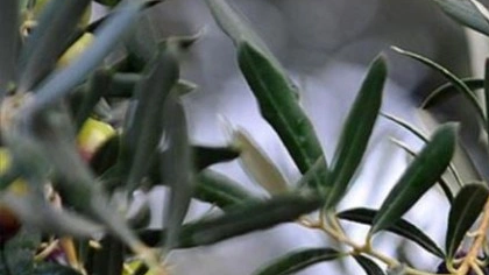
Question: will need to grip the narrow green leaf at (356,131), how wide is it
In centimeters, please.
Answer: 0.7 cm

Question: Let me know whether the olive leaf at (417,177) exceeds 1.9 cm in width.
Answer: no

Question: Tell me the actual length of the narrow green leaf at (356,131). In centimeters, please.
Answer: 4.2 cm

